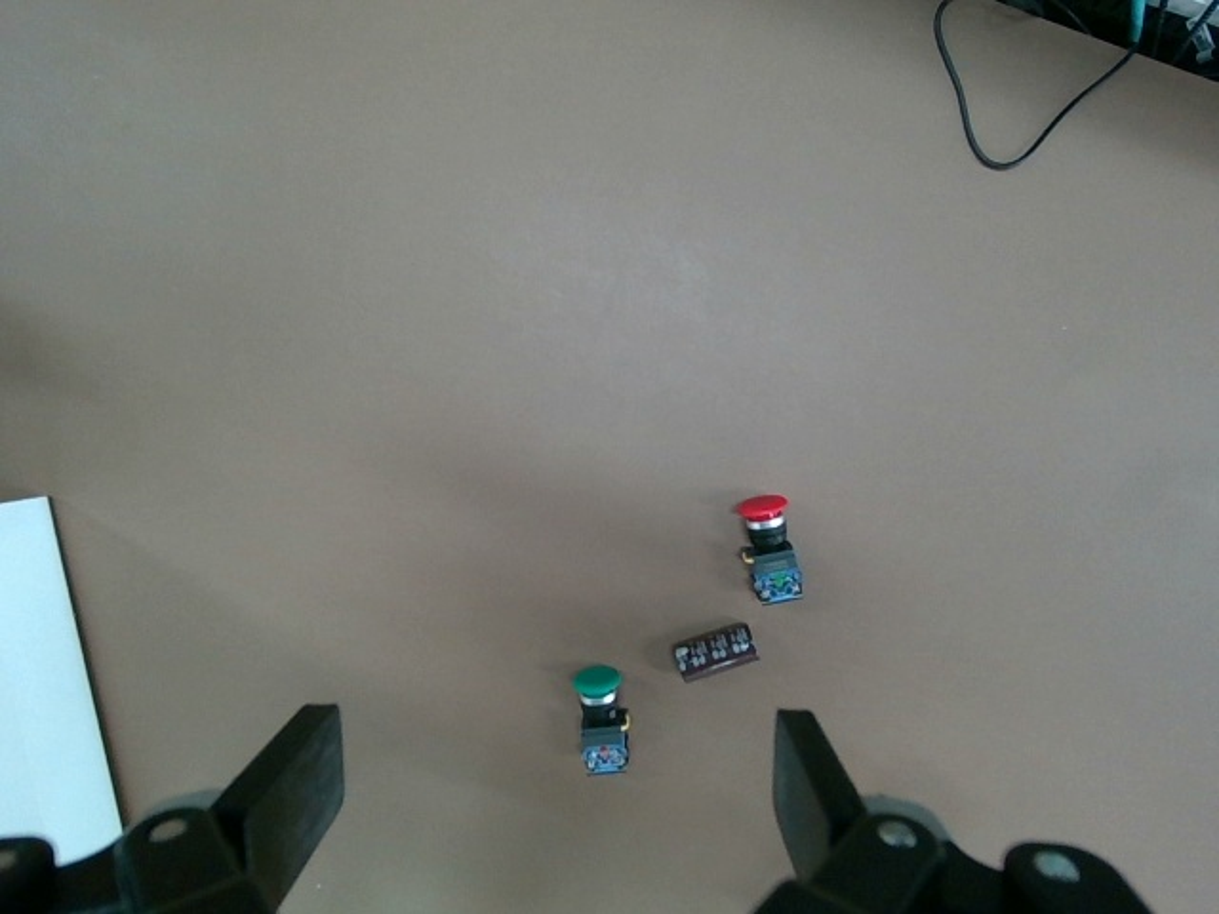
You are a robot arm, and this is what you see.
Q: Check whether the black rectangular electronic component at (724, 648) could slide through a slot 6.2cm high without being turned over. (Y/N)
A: Y
